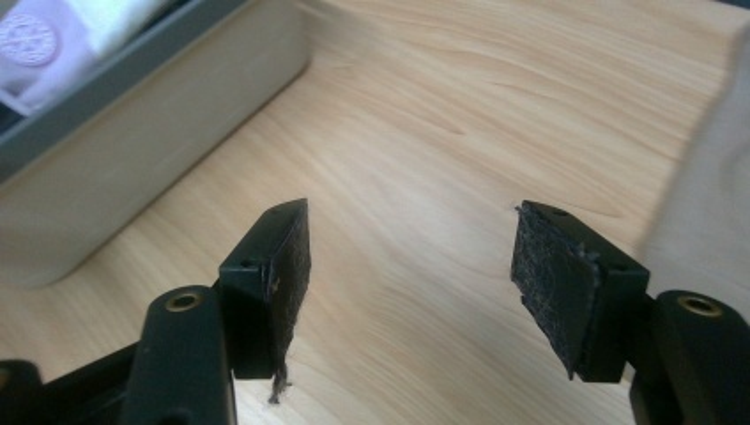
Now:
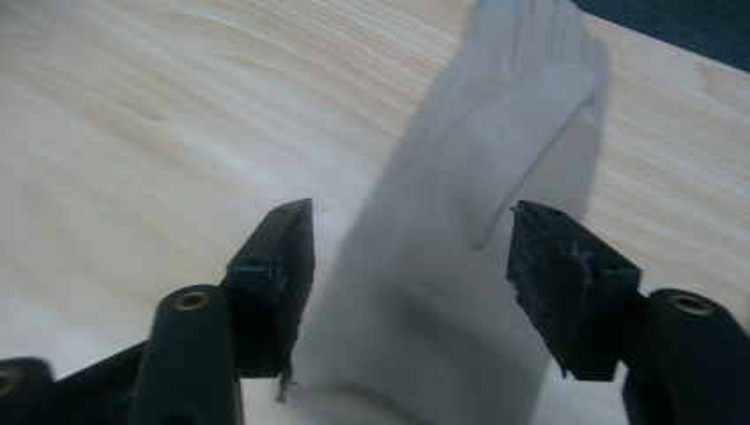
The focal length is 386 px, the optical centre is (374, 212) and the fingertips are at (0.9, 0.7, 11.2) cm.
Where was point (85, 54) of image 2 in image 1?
[391, 81]
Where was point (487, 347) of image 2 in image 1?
out of view
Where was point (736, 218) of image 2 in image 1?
out of view
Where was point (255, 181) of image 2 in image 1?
[551, 188]
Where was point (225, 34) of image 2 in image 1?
[501, 67]
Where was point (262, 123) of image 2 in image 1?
[547, 141]
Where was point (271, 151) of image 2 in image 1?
[559, 164]
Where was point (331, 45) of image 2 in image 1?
[596, 77]
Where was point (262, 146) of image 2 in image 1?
[551, 160]
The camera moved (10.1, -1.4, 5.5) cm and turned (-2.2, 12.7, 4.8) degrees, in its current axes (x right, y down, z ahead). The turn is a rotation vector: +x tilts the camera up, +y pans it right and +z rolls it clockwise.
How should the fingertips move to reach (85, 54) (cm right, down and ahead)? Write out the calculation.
In image 1: (391, 81)
Lens distortion: small
Without the rotation = (391, 81) rotated by (2.2, -12.7, -4.8) degrees = (292, 64)
Disparity in x = 292 - 85 = 207 px
Pixels from centre = 292 - 374 = -82 px
Depth = (focal length × move right - pixels from centre × move ahead) / disparity = (386 × 10.1 - (-82) × 5.5) / 207 = (3898.6 - (-451)) / 207 = 4349.6 / 207 = 21.0 cm
Right of the camera ≈ -15.9 cm
Down from the camera ≈ -8.7 cm
Offset = (right, down, depth) - fingertips = (-15.9, -8.7, 21.0) - (0.9, 0.7, 11.2) = (-16.8, -9.4, 9.8) cm
Would the fingertips close on that exact spot? no
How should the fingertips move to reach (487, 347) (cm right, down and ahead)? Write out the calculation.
In image 1: out of view, so can't triangulate
Estimated depth ≈ 14.5 cm
Right of the camera = (x - centre x) × depth / focal length = (487 - 374) × 14.5 / 386 = 4.2 cm
Down from the camera = (y - centre y) × depth / focal length = (347 - 212) × 14.5 / 386 = 5.1 cm
Offset = (right, down, depth) - fingertips = (4.2, 5.1, 14.5) - (0.9, 0.7, 11.2) = (3.3, 4.4, 3.3) cm
Would the fingertips close on that exact spot? no
